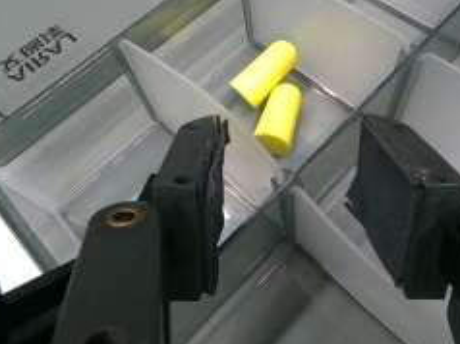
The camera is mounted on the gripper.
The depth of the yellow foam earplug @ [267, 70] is 13.9 cm.
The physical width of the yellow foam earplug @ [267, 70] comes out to 1.1 cm.
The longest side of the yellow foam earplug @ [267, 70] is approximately 2.4 cm.
